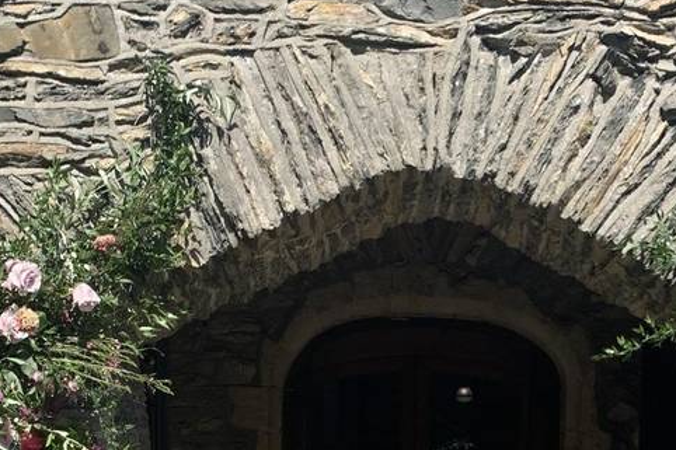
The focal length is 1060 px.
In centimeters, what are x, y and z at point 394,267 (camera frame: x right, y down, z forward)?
(27, 20, 508)

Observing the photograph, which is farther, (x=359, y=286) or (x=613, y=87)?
(x=359, y=286)

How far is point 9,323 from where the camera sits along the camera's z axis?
2982 mm

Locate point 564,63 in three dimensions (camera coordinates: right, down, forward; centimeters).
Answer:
(70, -50, 323)

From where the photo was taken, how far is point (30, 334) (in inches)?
119

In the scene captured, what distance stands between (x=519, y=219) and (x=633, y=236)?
38 cm

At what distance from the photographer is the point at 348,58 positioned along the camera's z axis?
10.7 ft

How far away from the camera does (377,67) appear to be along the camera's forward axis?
3.25 m

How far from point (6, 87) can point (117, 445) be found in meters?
1.15

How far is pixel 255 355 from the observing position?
5.15 metres

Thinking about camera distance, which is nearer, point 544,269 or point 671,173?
point 671,173

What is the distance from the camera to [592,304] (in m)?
4.98

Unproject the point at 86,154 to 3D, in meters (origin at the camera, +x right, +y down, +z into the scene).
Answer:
(-0.77, -0.22, 3.29)

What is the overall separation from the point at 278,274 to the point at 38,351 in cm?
83

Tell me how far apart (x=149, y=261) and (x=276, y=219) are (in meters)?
0.39

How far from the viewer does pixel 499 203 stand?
3.35 m

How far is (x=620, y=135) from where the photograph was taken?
10.5ft

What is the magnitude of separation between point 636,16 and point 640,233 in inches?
27.0

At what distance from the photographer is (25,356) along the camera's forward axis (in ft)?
10.0

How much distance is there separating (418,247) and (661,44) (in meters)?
1.99

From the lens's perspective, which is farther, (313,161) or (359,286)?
(359,286)
